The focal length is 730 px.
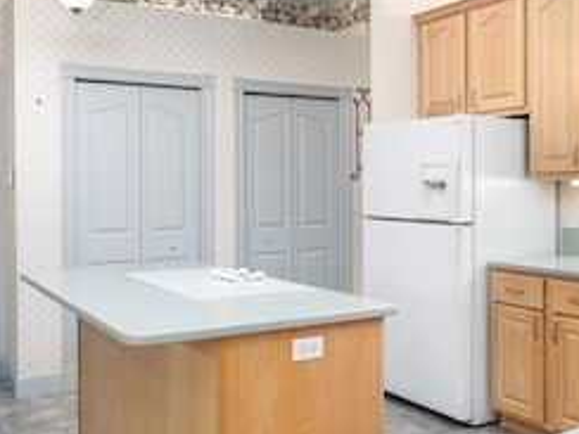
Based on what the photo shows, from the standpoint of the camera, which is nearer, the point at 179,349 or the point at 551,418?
the point at 179,349

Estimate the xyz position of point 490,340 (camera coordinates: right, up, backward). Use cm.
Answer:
(104, -63, -376)

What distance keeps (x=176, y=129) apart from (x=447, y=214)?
7.02ft

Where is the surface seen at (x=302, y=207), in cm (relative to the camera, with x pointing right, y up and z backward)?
(11, 8, -561)

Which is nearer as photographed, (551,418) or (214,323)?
(214,323)

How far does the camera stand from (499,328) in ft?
12.2

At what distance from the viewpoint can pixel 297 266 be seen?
18.3 feet

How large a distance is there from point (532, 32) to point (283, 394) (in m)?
2.50

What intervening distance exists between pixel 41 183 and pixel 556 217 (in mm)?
3056

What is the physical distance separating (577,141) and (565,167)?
0.14 meters

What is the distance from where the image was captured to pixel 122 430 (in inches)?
114

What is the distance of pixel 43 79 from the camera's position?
449cm

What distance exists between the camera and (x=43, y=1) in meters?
4.49

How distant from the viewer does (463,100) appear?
4.12 metres

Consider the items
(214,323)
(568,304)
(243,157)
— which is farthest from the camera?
(243,157)

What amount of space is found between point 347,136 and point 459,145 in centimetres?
220

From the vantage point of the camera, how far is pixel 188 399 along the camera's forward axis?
89.9 inches

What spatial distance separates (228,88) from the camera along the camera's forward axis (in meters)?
5.20

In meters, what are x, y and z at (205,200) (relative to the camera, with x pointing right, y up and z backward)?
(-0.59, 0.12, -5.12)

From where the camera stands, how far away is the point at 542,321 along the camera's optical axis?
349 centimetres

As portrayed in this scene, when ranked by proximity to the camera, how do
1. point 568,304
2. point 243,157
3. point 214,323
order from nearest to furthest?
point 214,323, point 568,304, point 243,157

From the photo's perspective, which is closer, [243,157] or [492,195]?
[492,195]

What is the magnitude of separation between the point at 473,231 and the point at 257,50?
2.39 meters
